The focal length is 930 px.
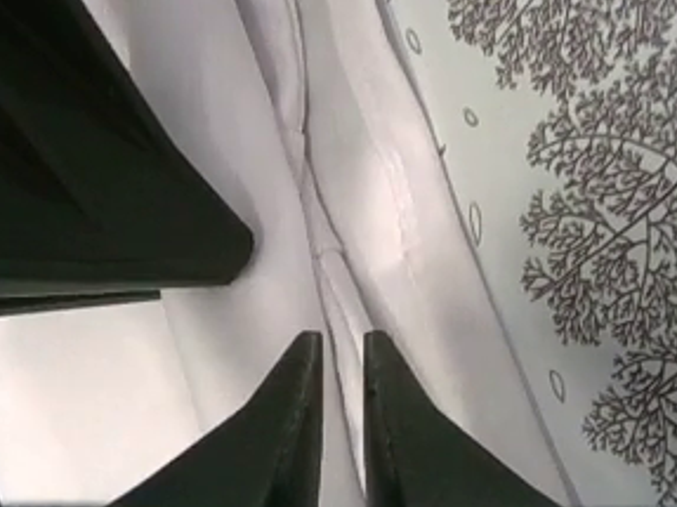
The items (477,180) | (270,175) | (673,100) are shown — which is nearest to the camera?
(673,100)

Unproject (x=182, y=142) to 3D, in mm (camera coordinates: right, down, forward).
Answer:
(-34, -24, 203)

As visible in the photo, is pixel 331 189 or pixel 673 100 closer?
pixel 673 100

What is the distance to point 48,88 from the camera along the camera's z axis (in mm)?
167

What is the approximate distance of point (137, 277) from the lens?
17.2 centimetres

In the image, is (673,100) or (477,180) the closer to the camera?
(673,100)

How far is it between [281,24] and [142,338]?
0.299 ft

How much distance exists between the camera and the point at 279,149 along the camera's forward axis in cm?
19.8

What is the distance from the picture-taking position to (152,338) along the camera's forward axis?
0.240m

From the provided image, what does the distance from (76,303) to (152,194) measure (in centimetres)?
2.9

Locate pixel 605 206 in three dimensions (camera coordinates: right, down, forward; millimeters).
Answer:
(43, -8, 148)

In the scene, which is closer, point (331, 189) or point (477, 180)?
point (477, 180)

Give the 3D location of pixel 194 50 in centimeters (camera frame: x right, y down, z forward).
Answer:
(-3.1, -4.4, 20.2)

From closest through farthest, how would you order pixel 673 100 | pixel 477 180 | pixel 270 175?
pixel 673 100 → pixel 477 180 → pixel 270 175

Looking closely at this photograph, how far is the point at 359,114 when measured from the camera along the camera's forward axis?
194 millimetres

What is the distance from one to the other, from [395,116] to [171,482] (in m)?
0.111

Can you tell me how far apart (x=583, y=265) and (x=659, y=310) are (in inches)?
0.61

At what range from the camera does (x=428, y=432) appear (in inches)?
4.04

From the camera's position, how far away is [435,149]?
6.96 inches

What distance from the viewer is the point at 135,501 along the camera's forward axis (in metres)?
0.085

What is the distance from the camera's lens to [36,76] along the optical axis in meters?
0.165

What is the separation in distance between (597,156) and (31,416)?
0.194 m

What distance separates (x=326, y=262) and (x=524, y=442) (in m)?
0.057
